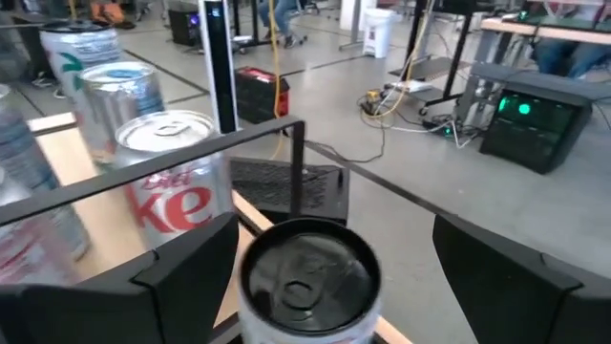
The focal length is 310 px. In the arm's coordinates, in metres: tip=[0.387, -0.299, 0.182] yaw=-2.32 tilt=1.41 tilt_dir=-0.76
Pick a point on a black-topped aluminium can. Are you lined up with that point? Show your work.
Black-topped aluminium can: pixel (310, 273)
Going straight down, the gripper lands at: (334, 267)
Error right in the picture ≈ -0.009 m
Error up in the picture ≈ -0.003 m
Picture right, in the arm's axes = (cos(yaw), sin(yaw)) = (cos(-2.32), sin(-2.32)) = (-0.681, -0.732)
Picture up, in the arm's axes = (-sin(yaw), cos(yaw)) = (0.732, -0.681)
Move = error right × picture right + error up × picture up = -0.009 × (-0.681, -0.732) + (-0.003) × (0.732, -0.681) = (0.004, 0.009) m
Goal = tip + move = (0.387, -0.299) + (0.004, 0.009) = (0.391, -0.290) m
Distance to move = √(0.004² + 0.009²) = 0.010 m
Lined up (within 0.02 m)? 0.010 < 0.02, so yes
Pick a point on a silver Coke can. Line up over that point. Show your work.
Silver Coke can: pixel (181, 196)
Going straight down, the gripper lands at: (334, 267)
Error right in the picture ≈ -0.082 m
Error up in the picture ≈ 0.060 m
Picture right, in the arm's axes = (cos(yaw), sin(yaw)) = (cos(-2.32), sin(-2.32)) = (-0.681, -0.732)
Picture up, in the arm's axes = (-sin(yaw), cos(yaw)) = (0.732, -0.681)
Move = error right × picture right + error up × picture up = -0.082 × (-0.681, -0.732) + 0.060 × (0.732, -0.681) = (0.100, 0.019) m
Goal = tip + move = (0.387, -0.299) + (0.100, 0.019) = (0.487, -0.280) m
Distance to move = √(0.100² + 0.019²) = 0.102 m
Lined up before moving (within 0.02 m)? 0.102 ≥ 0.02, so no
